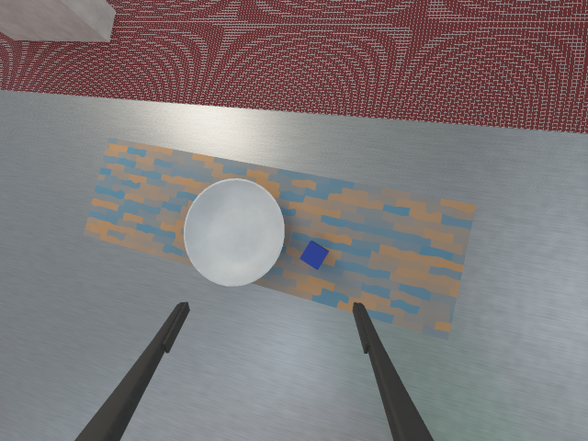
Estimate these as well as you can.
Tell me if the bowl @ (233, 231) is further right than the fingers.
Nope.

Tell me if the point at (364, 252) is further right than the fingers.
Yep.

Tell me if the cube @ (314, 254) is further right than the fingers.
Yep.

